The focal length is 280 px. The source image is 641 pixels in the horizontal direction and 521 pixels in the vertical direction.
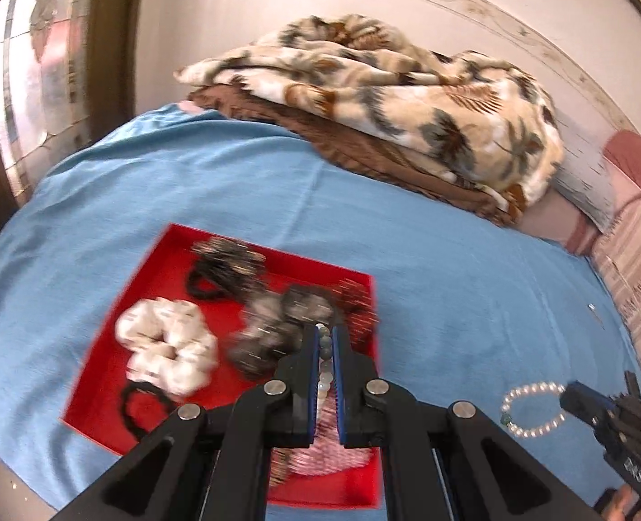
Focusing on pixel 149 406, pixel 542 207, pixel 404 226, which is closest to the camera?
pixel 149 406

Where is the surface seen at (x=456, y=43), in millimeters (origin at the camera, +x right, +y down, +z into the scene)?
(402, -652, 564)

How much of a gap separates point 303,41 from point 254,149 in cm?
39.7

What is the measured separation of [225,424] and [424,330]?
0.940ft

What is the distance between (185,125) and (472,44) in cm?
82.7

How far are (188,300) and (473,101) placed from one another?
640 mm

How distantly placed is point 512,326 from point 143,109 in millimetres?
1302

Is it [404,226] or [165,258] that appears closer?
[165,258]

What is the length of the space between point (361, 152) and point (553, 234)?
621mm

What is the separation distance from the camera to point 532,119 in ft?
1.476

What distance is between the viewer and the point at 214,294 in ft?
0.844

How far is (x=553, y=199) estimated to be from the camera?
21.58 inches

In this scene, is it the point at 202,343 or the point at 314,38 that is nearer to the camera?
the point at 202,343

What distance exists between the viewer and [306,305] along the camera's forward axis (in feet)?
0.704

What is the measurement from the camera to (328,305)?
0.711 feet

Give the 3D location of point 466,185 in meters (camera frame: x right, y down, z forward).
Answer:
(0.324, -0.167, 0.542)

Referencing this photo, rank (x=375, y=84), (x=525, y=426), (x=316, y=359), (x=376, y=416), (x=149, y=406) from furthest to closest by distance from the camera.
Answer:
1. (x=375, y=84)
2. (x=525, y=426)
3. (x=149, y=406)
4. (x=316, y=359)
5. (x=376, y=416)

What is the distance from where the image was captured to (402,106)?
1.551 ft

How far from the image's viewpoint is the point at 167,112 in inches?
21.03

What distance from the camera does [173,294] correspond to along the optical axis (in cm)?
25.1

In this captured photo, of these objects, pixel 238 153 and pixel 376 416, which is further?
pixel 238 153

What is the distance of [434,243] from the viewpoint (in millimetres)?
441

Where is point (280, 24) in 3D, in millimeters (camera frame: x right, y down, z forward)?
(-133, -742, 632)
